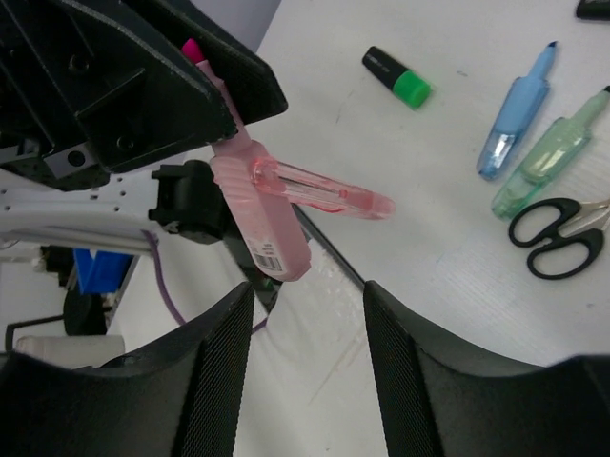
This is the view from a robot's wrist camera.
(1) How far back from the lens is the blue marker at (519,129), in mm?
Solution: 291 millimetres.
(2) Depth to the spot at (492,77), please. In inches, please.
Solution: 12.8 inches.
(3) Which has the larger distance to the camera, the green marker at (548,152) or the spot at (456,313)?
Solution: The spot at (456,313).
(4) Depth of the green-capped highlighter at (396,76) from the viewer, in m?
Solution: 0.380 metres.
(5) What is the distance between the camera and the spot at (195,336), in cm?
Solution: 8.8 centimetres.
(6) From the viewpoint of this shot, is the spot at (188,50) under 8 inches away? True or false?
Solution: True.
